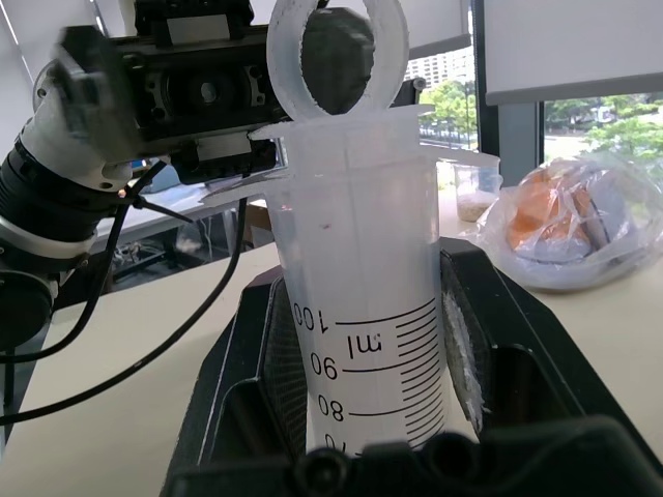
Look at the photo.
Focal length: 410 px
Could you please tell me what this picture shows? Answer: A black gripper holds a translucent plastic measuring container with upside-down markings above a pale tabletop, with a robot arm nearby.
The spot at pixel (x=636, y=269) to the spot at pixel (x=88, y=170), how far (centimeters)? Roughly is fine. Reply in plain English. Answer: approx 50 centimeters
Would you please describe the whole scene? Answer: In the foreground, a black gripper holds a translucent container with black graduation marks, and another robot arm with black cables reaches in from the left. A clear plastic bag with something orange inside rests on the pale table to the right, near a small translucent cup. Behind them are windows with partly lowered blinds, through which green trees can be seen.
